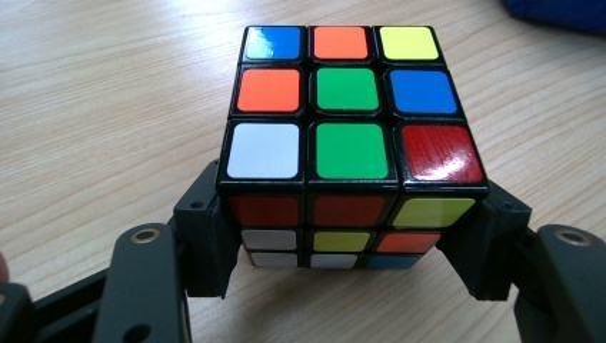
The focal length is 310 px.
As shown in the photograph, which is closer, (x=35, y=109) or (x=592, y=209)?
(x=592, y=209)

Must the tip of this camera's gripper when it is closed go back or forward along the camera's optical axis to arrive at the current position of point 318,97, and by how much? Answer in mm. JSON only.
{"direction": "back", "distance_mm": 39}

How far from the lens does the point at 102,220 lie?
0.387ft

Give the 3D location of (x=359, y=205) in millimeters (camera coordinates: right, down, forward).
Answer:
(12, 7, 64)

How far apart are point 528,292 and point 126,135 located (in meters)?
0.15

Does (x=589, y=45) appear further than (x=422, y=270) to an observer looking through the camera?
Yes

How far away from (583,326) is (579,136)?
137 mm

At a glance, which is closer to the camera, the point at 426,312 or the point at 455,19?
the point at 426,312

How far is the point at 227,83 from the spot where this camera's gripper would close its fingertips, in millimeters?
82

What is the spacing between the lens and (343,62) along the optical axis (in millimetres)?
79

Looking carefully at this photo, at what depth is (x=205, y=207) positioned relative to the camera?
0.215 ft

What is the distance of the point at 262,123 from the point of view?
69 millimetres

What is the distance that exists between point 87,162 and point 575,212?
20.1 cm

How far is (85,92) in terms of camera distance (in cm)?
15.5

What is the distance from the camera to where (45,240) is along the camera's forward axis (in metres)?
0.11

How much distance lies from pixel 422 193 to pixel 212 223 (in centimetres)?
4.3

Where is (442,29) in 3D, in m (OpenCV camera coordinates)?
(0.084, -0.086, 0.185)

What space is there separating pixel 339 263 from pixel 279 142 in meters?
0.05

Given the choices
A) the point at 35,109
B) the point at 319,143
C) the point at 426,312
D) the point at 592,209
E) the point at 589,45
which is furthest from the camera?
the point at 589,45

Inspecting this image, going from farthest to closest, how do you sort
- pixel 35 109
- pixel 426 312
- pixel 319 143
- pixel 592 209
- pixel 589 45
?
pixel 589 45 > pixel 35 109 > pixel 592 209 > pixel 426 312 > pixel 319 143

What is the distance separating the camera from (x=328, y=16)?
0.630ft

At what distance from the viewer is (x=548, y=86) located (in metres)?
0.16

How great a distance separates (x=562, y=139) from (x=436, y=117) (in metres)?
0.11

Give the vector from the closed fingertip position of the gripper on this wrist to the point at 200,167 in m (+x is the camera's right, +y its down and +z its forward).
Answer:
(-0.053, -0.003, 0.020)

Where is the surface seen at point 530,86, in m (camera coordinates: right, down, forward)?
(0.118, -0.044, 0.159)

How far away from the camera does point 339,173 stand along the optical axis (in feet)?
0.20

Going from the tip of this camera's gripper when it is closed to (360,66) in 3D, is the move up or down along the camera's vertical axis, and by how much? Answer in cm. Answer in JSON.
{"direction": "up", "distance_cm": 2.8}
